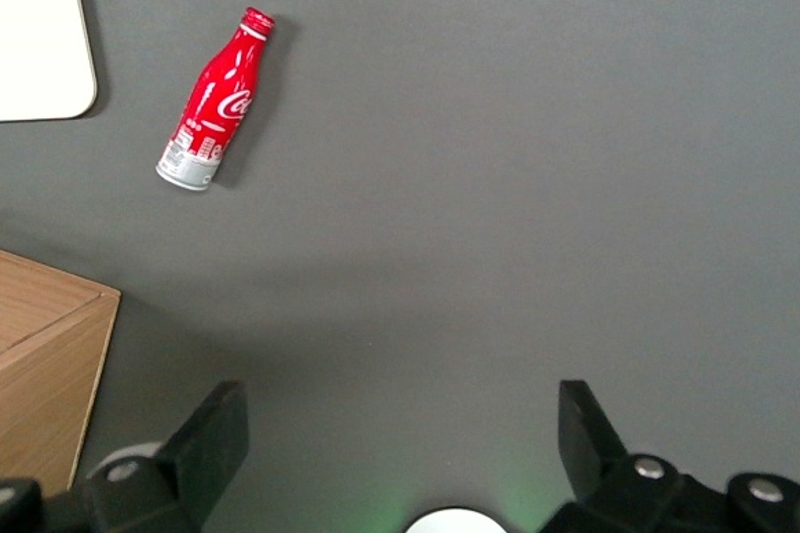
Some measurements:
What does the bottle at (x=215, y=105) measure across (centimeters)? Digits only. 5.2
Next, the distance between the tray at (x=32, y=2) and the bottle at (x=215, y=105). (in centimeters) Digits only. 22.1
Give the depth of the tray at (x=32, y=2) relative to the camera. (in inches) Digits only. 20.7
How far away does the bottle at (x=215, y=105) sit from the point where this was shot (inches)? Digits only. 20.0
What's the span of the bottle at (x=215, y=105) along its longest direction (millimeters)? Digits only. 190
